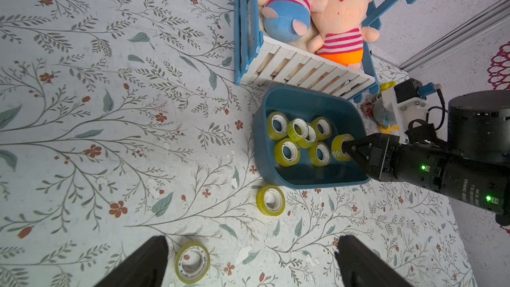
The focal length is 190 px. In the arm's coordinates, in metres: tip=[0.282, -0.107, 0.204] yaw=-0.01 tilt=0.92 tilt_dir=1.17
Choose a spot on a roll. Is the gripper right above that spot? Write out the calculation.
Roll: pixel (192, 262)
Going straight down, the gripper lands at: (194, 225)
Gap right in the image ≈ 0.002 m
Gap up in the image ≈ -0.042 m
Image right, in the arm's axes = (cos(yaw), sin(yaw)) = (cos(-0.01), sin(-0.01)) = (1.000, -0.010)
Image up, in the arm's axes = (-sin(yaw), cos(yaw)) = (0.010, 1.000)
Move = gap right × image right + gap up × image up = 0.002 × (1.000, -0.010) + (-0.042) × (0.010, 1.000) = (0.002, -0.042) m
Goal = tip + move = (0.282, -0.107) + (0.002, -0.042) = (0.284, -0.149) m
Distance to move = √(0.002² + (-0.042)²) = 0.042 m
Lined up (within 0.02 m)? 0.042 ≥ 0.02, so no
